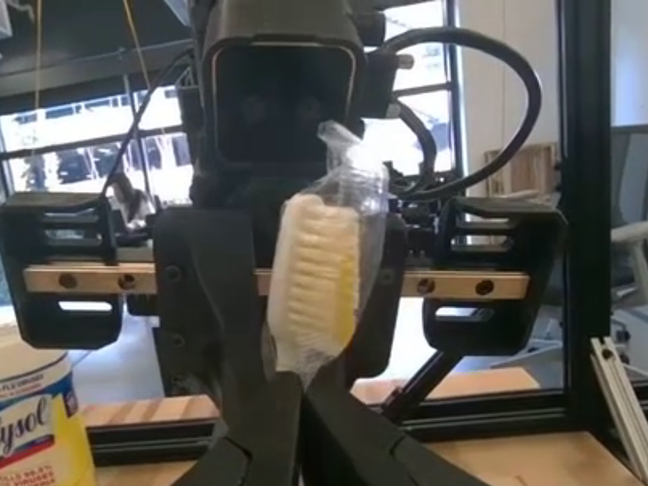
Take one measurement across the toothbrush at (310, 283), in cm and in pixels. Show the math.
Real span ≈ 1.8 cm
Opposite edges: (272, 279), (358, 290)
Span in pixels = √((358 − 272)² + (290 − 279)²) = 87 px
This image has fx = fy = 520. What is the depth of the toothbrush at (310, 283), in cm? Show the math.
Distance = focal length × real span / span in pixels = 520 × 1.8 / 87 = 10.8 cm
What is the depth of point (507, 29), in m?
3.890
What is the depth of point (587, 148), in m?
0.499
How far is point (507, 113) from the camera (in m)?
4.151
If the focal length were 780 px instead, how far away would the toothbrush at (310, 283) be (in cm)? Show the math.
Distance = focal length × real span / span in pixels = 780 × 1.8 / 87 = 16.1 cm
